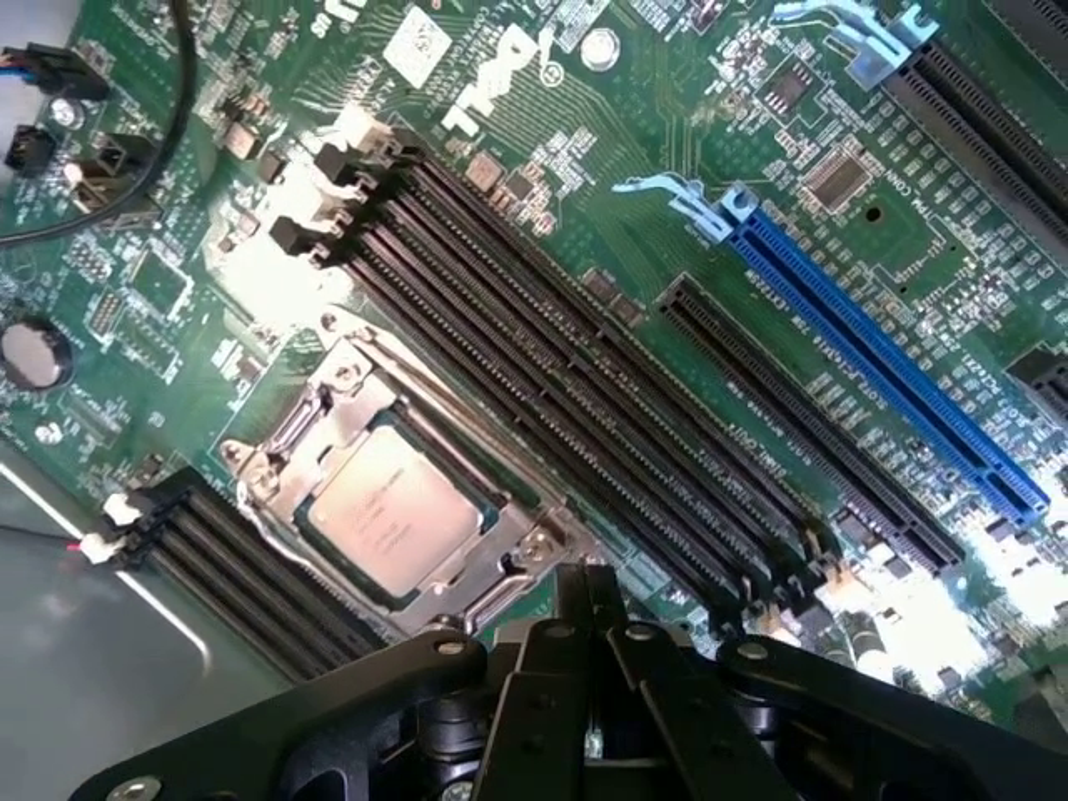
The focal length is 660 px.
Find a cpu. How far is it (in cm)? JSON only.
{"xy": [396, 508], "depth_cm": 18.2}
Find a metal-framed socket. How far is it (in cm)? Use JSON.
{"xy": [266, 454], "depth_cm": 19.1}
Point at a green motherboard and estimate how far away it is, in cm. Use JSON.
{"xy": [152, 284], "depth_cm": 18.7}
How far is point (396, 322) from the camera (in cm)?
17.1
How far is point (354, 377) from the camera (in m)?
0.17
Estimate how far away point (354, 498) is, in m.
0.18
